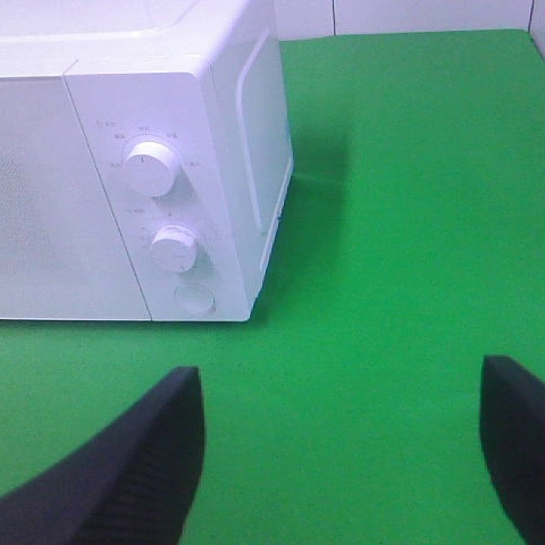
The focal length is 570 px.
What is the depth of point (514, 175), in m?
0.719
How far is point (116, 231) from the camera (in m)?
0.463
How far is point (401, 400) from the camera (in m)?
0.458
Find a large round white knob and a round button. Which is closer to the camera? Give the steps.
Large round white knob: pixel (173, 243), depth ≈ 44.3 cm
Round button: pixel (193, 298), depth ≈ 49.9 cm
Depths: 44.3 < 49.9
Closer to the camera: large round white knob
